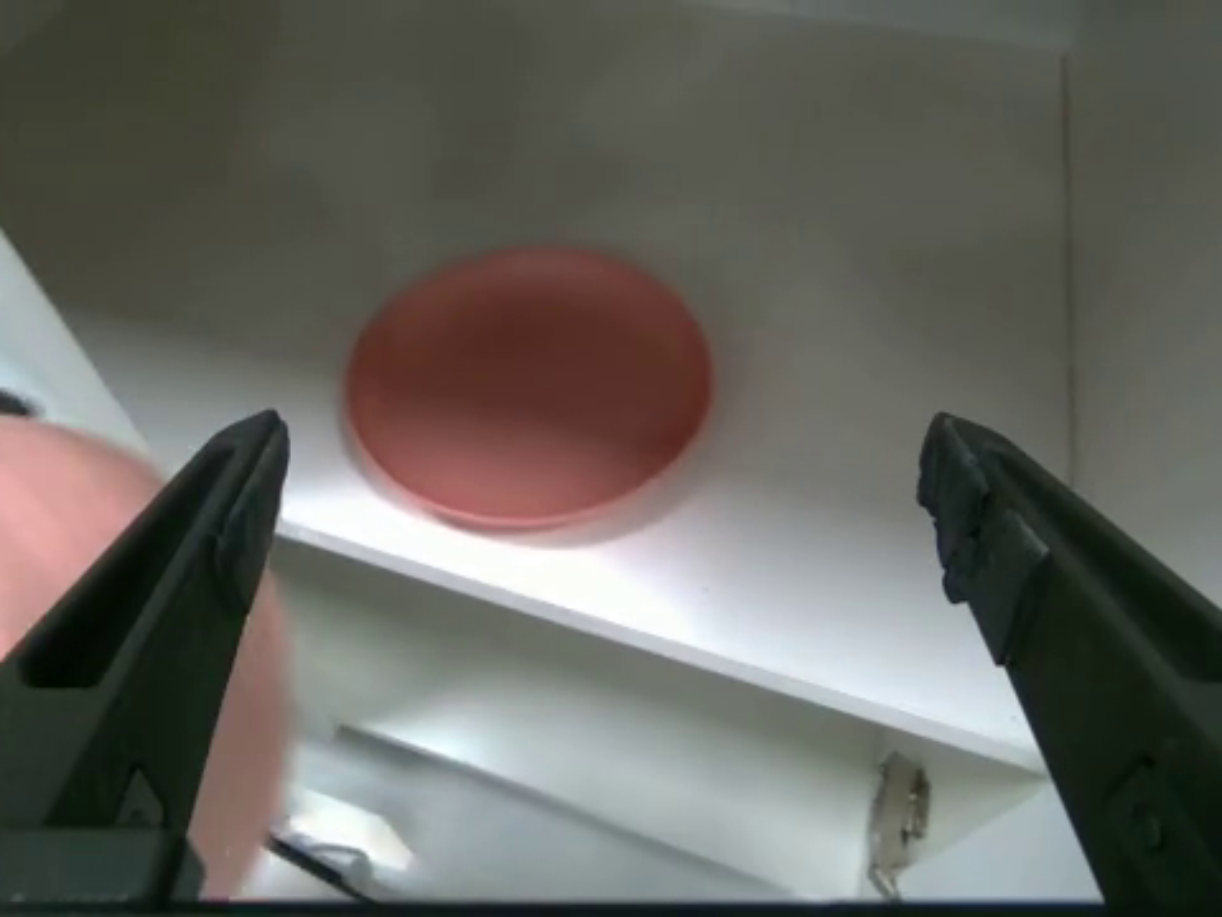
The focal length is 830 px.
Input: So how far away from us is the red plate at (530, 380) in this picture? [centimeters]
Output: 37.0
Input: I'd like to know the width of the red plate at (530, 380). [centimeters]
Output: 15.6
